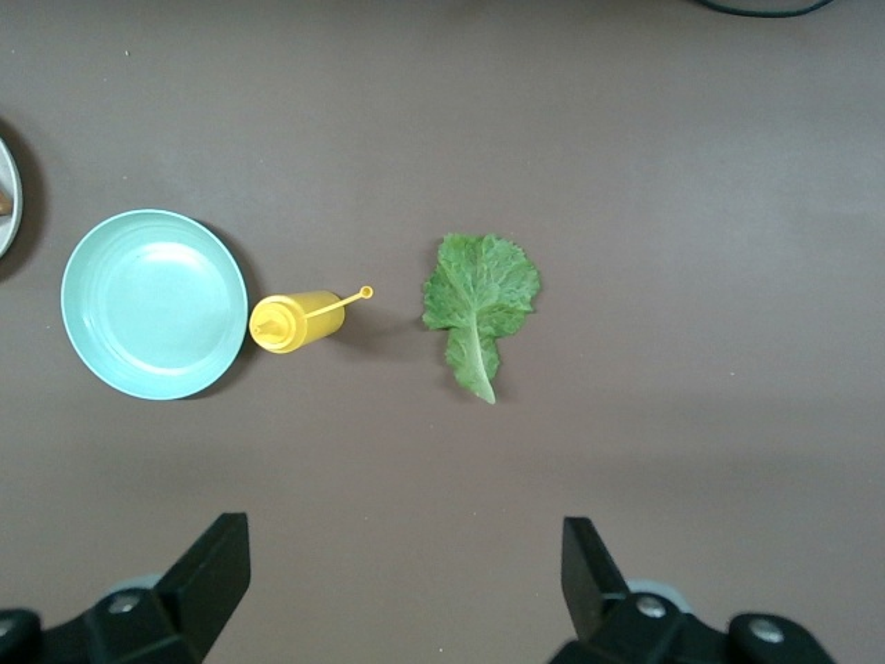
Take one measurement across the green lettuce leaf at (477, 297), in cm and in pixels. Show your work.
True size ≈ 13.9 cm
Edges: (449, 365), (501, 240)
Size in pixels = √((501 - 449)² + (365 - 240)²) = 135 px
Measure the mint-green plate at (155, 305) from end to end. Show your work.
True size ≈ 19.7 cm
Edges: (154, 210), (154, 399)
Size in pixels = 399 - 210 = 189 px
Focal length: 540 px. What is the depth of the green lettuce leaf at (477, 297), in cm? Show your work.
Distance from the camera = focal length · true size / size in pixels = 540 · 13.9 / 135 = 55.6 cm
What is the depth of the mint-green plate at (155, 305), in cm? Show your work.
Distance from the camera = focal length · true size / size in pixels = 540 · 19.7 / 189 = 56.3 cm
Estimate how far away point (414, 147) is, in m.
0.551
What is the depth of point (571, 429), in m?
0.578
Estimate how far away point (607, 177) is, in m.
0.547
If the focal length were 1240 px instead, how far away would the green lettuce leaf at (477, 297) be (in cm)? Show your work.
Distance from the camera = focal length · true size / size in pixels = 1240 · 13.9 / 135 = 127.7 cm
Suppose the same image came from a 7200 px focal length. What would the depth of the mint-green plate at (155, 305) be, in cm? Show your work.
Distance from the camera = focal length · true size / size in pixels = 7200 · 19.7 / 189 = 750.5 cm
